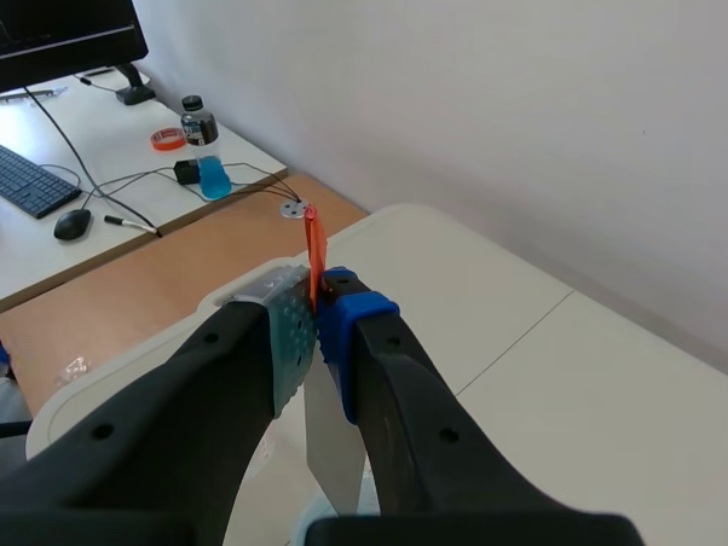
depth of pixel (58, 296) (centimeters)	87.5
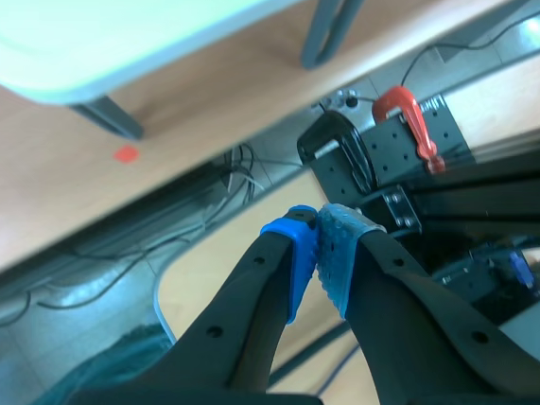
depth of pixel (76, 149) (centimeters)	44.7
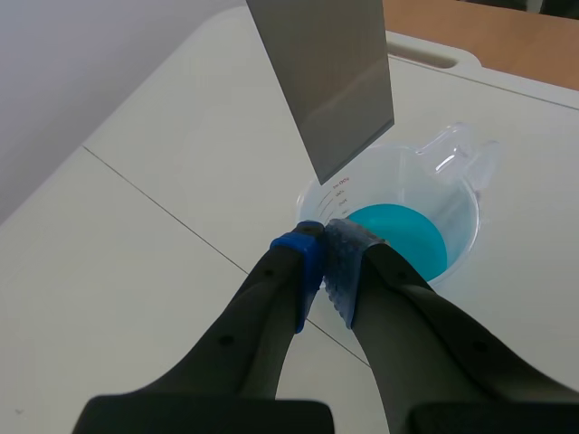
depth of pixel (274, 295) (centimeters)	8.5
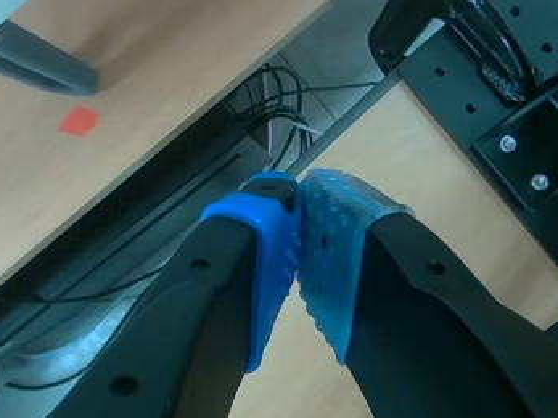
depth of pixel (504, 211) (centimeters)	41.6
